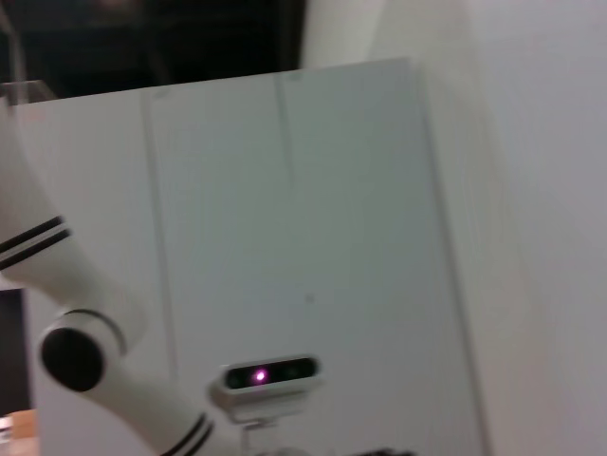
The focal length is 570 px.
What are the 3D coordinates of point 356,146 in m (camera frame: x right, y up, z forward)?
(0.101, 0.183, 1.259)

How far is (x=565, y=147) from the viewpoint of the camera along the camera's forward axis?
0.819 metres

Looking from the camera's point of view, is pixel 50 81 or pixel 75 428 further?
pixel 50 81

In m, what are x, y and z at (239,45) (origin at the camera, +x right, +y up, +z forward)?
(-0.487, 1.275, 3.975)

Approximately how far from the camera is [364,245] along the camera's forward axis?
1.212 meters

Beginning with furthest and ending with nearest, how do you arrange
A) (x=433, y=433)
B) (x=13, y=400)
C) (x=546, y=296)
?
(x=13, y=400)
(x=433, y=433)
(x=546, y=296)

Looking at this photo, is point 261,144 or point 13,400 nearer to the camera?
point 261,144

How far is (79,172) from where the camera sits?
47.25 inches

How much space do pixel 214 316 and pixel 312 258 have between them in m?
0.231

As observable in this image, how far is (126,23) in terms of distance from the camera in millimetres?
3674

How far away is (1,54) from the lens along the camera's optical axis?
3625 millimetres

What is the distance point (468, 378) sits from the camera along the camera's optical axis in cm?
116.9

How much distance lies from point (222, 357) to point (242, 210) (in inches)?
11.96

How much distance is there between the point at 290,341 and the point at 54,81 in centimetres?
348.0

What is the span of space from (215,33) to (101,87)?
2.909ft

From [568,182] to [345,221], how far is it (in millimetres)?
493

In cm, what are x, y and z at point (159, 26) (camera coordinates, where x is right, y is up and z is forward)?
(-97.0, 131.7, 373.6)

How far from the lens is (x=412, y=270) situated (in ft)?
3.964

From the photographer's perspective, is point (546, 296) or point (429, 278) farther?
point (429, 278)

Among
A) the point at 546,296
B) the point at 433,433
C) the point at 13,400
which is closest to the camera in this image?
the point at 546,296

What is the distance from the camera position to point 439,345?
1.179 meters

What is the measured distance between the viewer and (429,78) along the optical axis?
1.300m

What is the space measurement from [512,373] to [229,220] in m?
0.636
